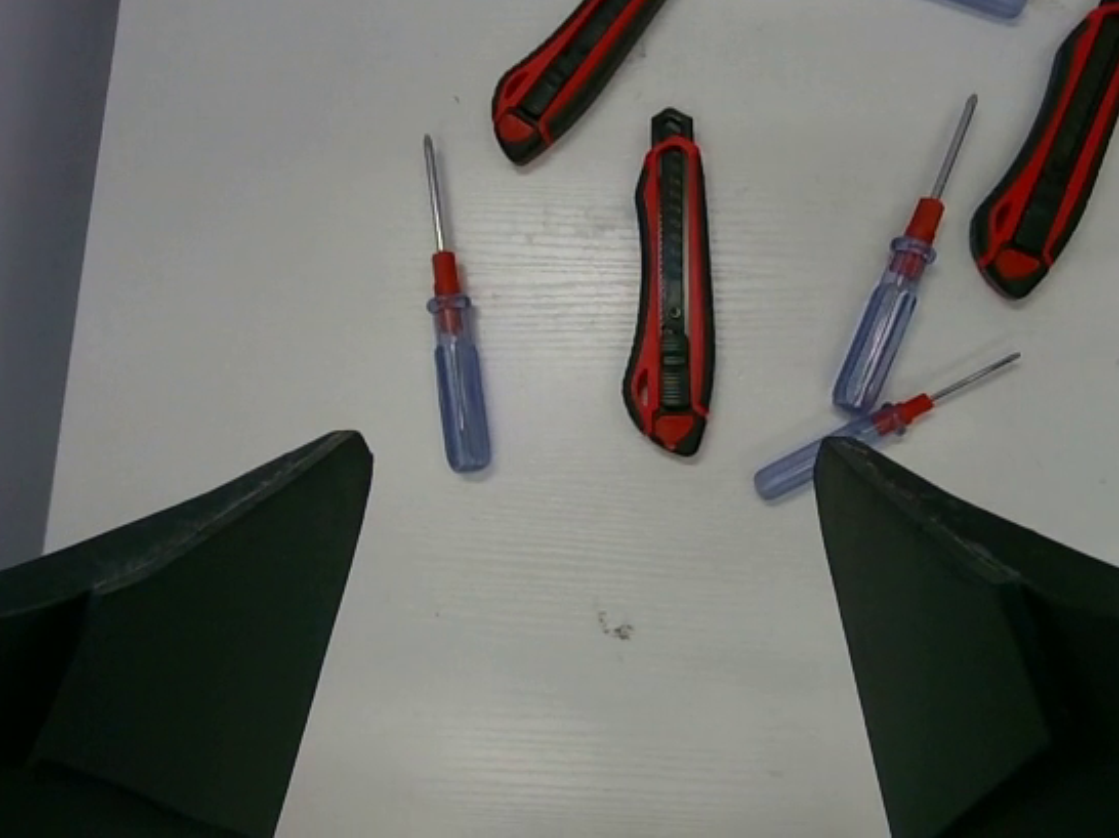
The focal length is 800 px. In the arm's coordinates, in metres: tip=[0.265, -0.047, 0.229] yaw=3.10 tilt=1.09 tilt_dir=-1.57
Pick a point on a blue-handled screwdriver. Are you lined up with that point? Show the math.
Blue-handled screwdriver: at (466, 427)
Going straight down, the gripper lands at: (645, 492)
Error right in the picture ≈ -0.079 m
Error up in the picture ≈ 0.029 m
Picture right, in the arm's axes = (cos(yaw), sin(yaw)) = (cos(3.10), sin(3.10)) = (-0.999, 0.042)
Picture up, in the arm's axes = (-sin(yaw), cos(yaw)) = (-0.042, -0.999)
Move = error right * picture right + error up * picture up = -0.079 * (-0.999, 0.042) + 0.029 * (-0.042, -0.999) = (0.078, -0.032) m
New position = tip + move = (0.265, -0.047) + (0.078, -0.032) = (0.343, -0.079) m
Length of the move = sqrt(0.078^2 + (-0.032)^2) = 0.084 m
Lined up (within 0.02 m)? 0.084 >= 0.02, so no
